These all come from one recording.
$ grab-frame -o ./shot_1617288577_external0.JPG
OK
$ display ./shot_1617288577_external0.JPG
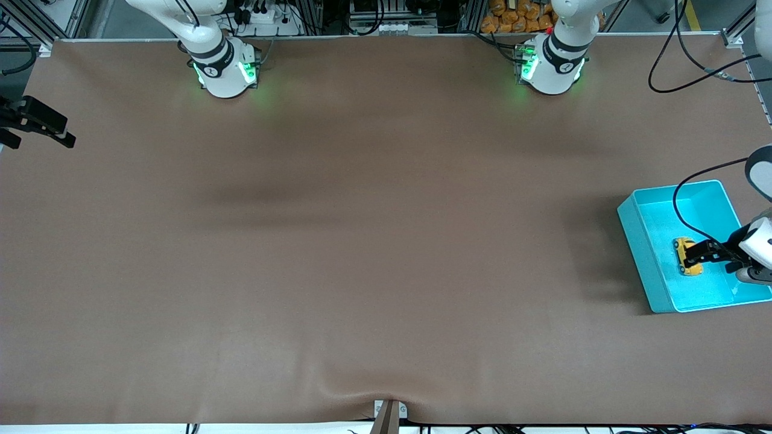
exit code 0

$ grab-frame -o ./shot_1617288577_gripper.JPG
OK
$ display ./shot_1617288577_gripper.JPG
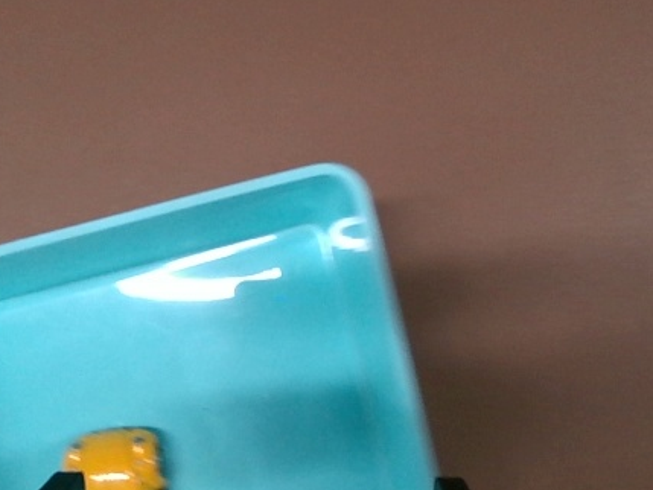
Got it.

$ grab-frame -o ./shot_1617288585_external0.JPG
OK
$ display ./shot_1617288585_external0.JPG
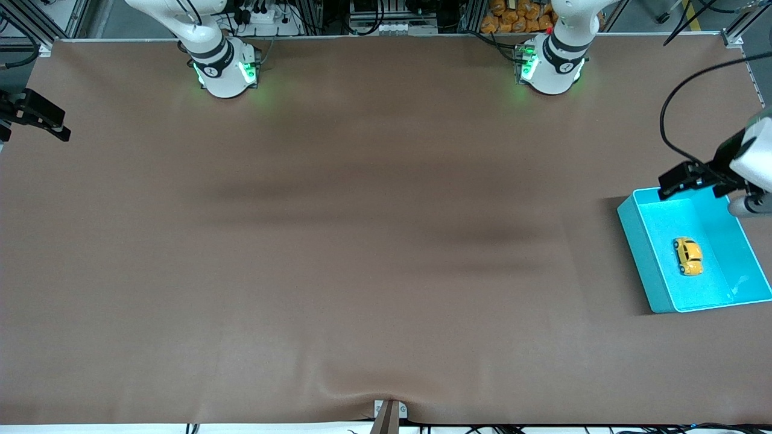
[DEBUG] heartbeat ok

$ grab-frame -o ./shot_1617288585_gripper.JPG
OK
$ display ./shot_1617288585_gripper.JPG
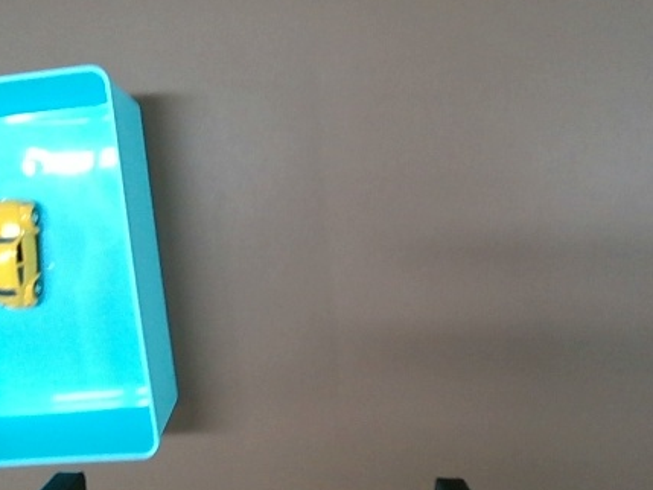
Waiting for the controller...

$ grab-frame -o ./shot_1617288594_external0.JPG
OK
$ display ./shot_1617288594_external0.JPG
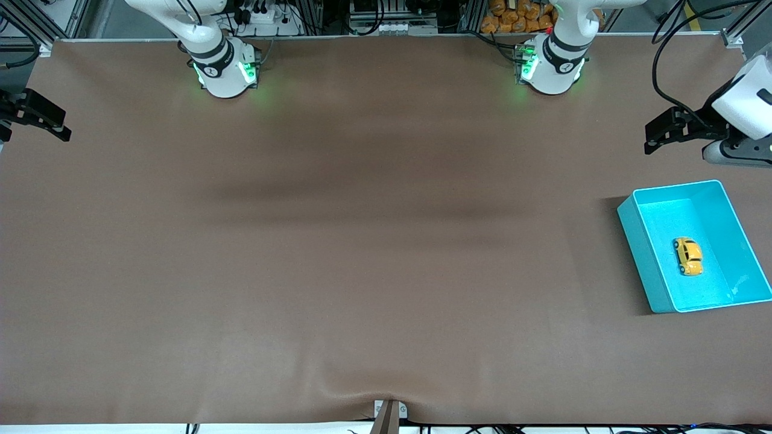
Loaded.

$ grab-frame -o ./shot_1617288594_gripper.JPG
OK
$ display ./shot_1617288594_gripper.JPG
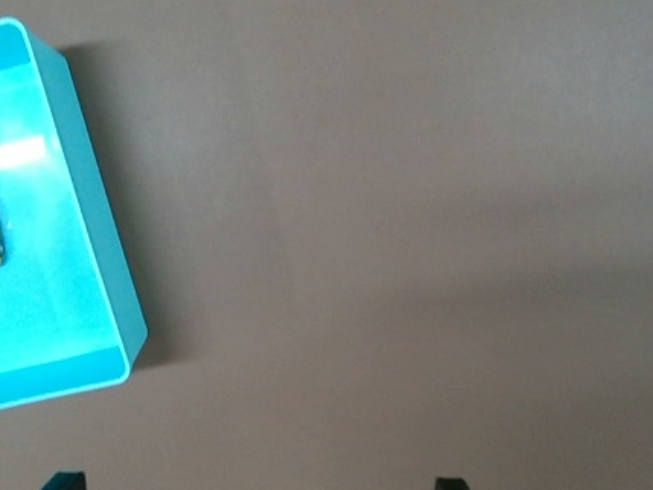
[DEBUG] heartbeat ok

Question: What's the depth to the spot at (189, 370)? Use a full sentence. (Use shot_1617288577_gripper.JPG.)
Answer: The spot at (189, 370) has a depth from the camera of 305 mm.

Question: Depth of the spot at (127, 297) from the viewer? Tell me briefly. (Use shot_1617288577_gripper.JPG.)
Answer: The depth at the spot at (127, 297) is 307 mm.

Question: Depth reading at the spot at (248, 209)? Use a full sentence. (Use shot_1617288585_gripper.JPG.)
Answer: The distance from the camera to the spot at (248, 209) is 564 mm.

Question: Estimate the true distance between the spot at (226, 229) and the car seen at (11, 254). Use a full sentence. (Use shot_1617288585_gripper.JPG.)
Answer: From the spot at (226, 229) to the car seen at (11, 254) it is 200 mm.

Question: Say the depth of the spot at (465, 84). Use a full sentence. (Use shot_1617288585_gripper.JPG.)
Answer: The estimated depth of the spot at (465, 84) from the camera is 554 mm.

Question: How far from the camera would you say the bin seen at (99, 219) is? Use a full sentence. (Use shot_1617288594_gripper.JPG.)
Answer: The camera sees the bin seen at (99, 219) at a depth of 552 mm.

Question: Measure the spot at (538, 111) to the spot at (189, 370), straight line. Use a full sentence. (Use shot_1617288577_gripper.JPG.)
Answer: The distance from the spot at (538, 111) to the spot at (189, 370) is 232 mm.

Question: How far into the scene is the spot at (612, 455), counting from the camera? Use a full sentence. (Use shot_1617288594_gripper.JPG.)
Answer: Relative to the camera, the spot at (612, 455) sits at a depth of 648 mm.

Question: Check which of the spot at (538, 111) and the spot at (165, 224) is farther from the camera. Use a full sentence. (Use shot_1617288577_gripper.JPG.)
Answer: Of the pair the spot at (538, 111) and the spot at (165, 224), the one farther out is the spot at (538, 111).

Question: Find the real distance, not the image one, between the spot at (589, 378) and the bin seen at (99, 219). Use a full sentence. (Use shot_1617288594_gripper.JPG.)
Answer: From the spot at (589, 378) to the bin seen at (99, 219) it is 532 mm.

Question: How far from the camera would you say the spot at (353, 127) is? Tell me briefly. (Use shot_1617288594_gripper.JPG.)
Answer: The spot at (353, 127) sits 595 mm from the camera.

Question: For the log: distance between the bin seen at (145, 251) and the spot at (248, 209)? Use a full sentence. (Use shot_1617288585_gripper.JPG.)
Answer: A straight line from the bin seen at (145, 251) to the spot at (248, 209) would be 106 mm long.

